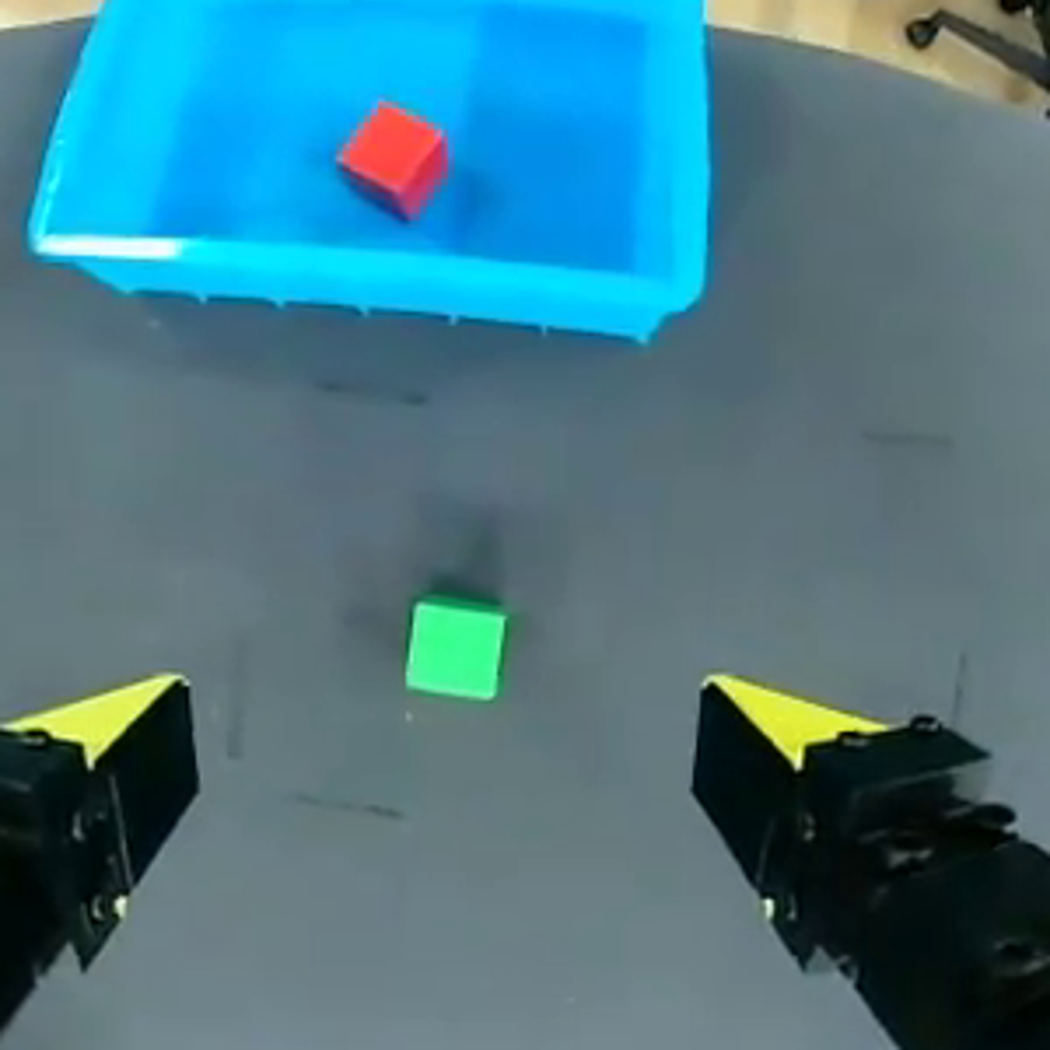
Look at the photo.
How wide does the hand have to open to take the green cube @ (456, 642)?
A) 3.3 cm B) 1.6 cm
A
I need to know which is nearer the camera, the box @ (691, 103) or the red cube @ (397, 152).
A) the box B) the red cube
A
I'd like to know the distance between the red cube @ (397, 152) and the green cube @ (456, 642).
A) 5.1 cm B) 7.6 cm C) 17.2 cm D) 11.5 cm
C
